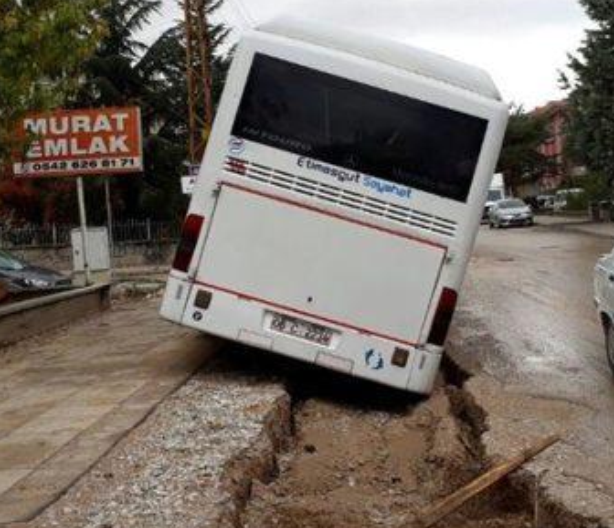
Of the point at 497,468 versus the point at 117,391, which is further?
the point at 117,391

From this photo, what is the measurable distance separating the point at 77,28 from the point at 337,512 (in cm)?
948

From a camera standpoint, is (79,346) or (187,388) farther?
(79,346)

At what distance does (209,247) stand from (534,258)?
1906cm

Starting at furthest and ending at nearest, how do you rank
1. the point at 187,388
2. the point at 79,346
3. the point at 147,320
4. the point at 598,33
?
the point at 598,33 → the point at 147,320 → the point at 79,346 → the point at 187,388

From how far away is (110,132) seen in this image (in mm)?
20572

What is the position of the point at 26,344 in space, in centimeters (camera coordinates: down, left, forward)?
(101, 353, 1354)

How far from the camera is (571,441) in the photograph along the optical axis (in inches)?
277

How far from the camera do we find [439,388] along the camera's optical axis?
10.0 metres

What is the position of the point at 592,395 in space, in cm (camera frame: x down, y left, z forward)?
(107, -233, 865)

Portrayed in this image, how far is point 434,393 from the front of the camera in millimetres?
9738

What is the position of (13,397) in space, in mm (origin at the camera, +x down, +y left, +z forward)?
(1151, 2536, 9325)

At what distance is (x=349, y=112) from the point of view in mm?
8669

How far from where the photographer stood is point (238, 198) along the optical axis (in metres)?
8.85

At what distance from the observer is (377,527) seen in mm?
5831

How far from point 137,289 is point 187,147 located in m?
16.5

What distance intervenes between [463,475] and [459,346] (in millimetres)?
5540

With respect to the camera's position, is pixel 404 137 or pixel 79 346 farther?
pixel 79 346

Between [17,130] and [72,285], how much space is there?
6.22m

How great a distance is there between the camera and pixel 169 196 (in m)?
36.2

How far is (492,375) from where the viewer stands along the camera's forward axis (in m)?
9.88

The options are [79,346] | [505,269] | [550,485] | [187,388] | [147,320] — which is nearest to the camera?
[550,485]

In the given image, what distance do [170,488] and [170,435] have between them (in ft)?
4.50
